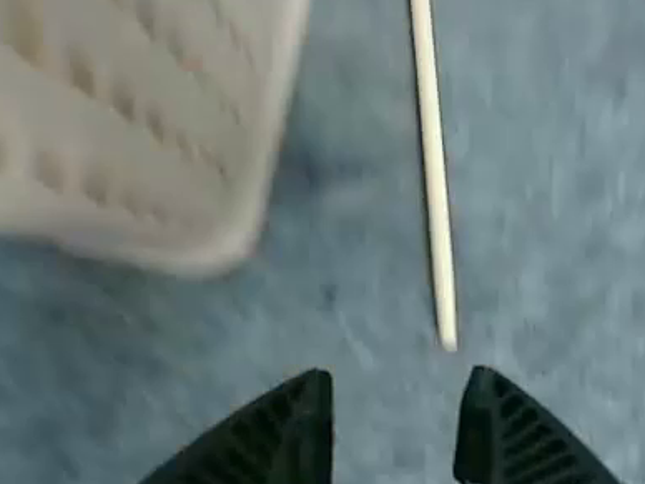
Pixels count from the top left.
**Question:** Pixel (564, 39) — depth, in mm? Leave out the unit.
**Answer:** 213

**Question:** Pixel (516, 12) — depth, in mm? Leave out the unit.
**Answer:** 216

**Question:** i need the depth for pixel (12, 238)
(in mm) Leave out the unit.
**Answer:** 227

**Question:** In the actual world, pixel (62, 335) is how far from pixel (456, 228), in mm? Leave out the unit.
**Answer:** 118

